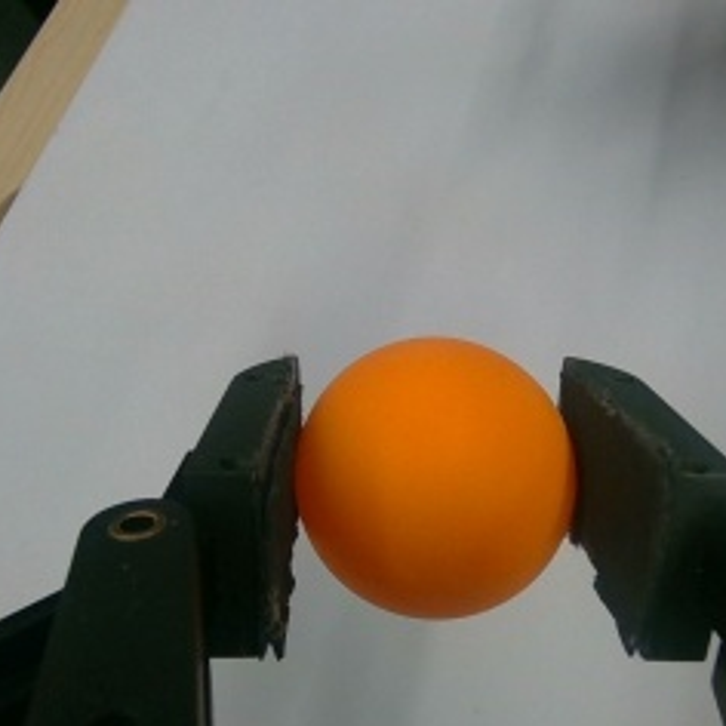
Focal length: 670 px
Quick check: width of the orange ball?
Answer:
I'd estimate 33 millimeters.
